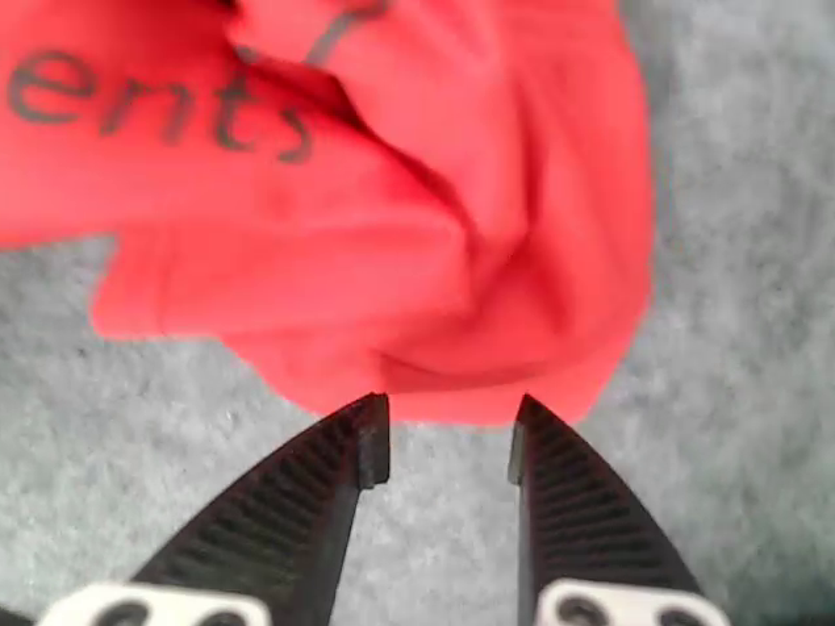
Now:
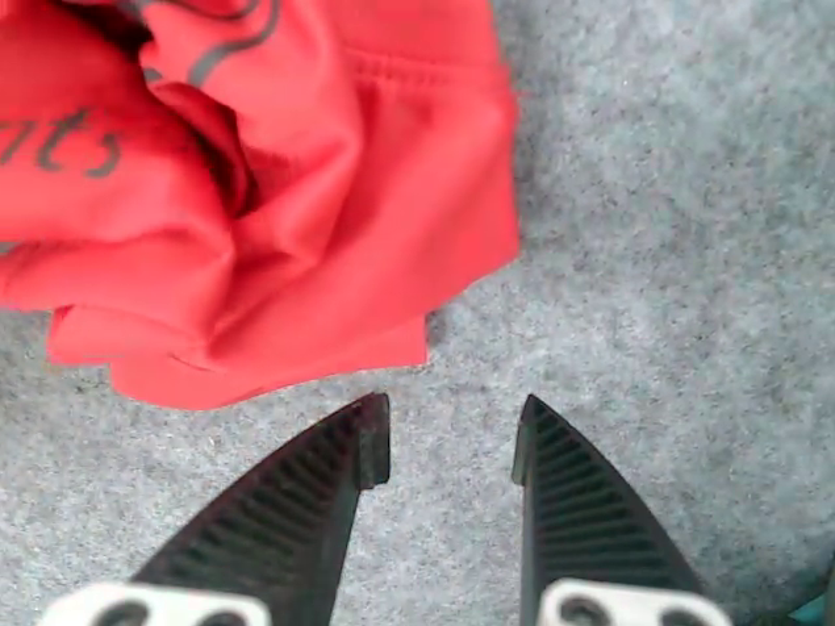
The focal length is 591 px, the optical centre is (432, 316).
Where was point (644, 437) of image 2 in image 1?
[711, 429]
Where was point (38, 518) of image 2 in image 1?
[34, 489]
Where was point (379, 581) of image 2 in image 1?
[403, 569]
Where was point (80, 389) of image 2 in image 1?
[83, 352]
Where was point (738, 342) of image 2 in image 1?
[834, 333]
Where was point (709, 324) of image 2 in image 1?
[805, 312]
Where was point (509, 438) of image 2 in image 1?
hidden
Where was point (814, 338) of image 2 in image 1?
out of view
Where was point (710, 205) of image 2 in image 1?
[829, 171]
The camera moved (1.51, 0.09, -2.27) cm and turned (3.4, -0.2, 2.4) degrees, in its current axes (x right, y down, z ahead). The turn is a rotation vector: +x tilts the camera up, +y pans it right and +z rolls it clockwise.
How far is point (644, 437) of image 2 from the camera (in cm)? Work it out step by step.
Match in image 1: (711, 429)
Lens distortion: small
With the camera's turn undone = (711, 429) rotated by (-3.4, 0.2, -2.4) degrees = (722, 454)
Parallax in x = 722 - 644 = 78 px
Pixels from centre = 722 - 432 = 290 px
Depth = (focal length * move right - pixels from centre * move ahead) / parallax = (591 * 1.51 - 290 * (-2.27)) / 78 = (892.41 - (-658.3)) / 78 = 1550.71 / 78 = 19.9 cm
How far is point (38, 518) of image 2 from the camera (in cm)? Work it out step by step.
Match in image 1: (34, 489)
Lens distortion: small
With the camera's turn undone = (34, 489) rotated by (-3.4, 0.2, -2.4) degrees = (37, 544)
Parallax in y = 544 - 518 = 26 px
Pixels from centre = 544 - 316 = 228 px
Depth = (focal length * move down - pixels from centre * move ahead) / parallax = (591 * 0.09 - 228 * (-2.27)) / 26 = (53.19 - (-517.56)) / 26 = 570.75 / 26 = 22.0 cm
